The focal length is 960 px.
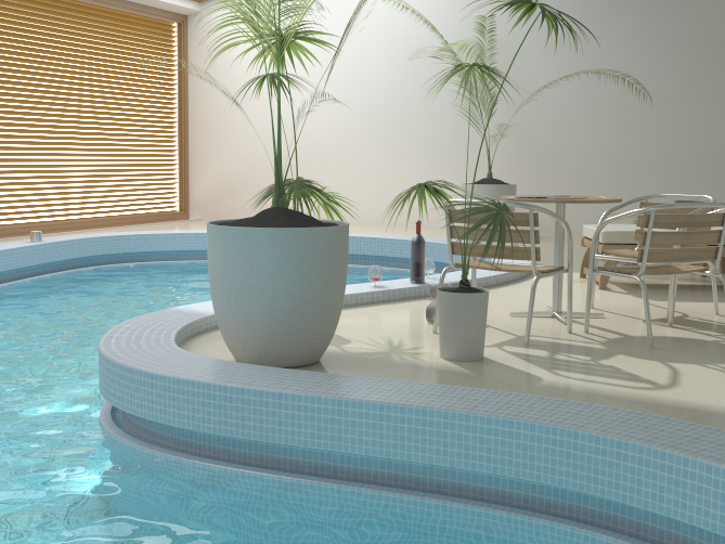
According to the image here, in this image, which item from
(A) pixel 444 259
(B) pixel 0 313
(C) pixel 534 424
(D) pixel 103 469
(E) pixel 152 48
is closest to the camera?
(C) pixel 534 424

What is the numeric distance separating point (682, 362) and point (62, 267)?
7.10 metres

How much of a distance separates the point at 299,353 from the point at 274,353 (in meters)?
0.11

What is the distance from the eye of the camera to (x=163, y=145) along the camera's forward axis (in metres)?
14.0

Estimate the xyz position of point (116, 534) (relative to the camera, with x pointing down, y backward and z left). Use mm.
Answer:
(841, -3052, 787)

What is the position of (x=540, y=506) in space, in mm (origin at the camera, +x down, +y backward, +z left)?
(809, -3354, -611)

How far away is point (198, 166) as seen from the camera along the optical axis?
46.6 feet

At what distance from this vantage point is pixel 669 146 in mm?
11621

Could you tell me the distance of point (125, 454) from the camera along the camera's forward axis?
3.87 metres

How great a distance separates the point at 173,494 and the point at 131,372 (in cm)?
71

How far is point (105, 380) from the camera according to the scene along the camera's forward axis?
418 cm

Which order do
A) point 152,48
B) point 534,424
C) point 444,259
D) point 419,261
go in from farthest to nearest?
point 152,48, point 444,259, point 419,261, point 534,424

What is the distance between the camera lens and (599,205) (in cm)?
1201

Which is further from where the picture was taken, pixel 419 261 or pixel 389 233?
pixel 389 233

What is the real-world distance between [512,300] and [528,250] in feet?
4.99

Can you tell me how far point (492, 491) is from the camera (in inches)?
135

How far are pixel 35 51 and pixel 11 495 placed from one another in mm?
9264

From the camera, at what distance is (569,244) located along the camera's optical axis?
17.2 ft

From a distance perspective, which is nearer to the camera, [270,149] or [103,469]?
[103,469]

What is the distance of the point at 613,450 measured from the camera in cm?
307

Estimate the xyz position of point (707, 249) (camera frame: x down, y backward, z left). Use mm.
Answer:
(-117, -5138, -1810)

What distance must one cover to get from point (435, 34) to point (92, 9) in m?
4.49

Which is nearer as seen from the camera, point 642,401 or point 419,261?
point 642,401
